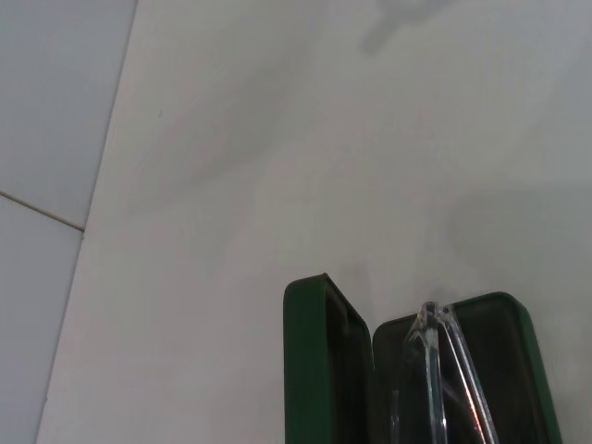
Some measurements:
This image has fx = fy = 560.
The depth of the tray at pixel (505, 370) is 210mm.
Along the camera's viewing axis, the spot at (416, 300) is 260mm out.
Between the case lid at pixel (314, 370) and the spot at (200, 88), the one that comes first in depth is the case lid at pixel (314, 370).
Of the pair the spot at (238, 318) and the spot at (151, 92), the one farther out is the spot at (151, 92).
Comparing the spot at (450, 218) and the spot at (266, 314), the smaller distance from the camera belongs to the spot at (450, 218).
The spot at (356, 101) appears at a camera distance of 339mm.
